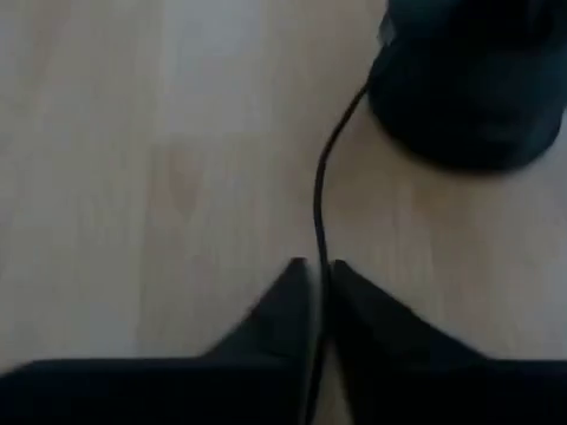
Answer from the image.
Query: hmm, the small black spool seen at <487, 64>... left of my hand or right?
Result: right
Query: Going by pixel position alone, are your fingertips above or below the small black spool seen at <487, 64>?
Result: below
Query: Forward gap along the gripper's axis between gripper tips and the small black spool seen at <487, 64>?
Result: about 0.7 cm
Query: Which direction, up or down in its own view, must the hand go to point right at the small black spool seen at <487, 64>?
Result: up
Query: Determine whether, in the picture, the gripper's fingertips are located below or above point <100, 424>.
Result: above
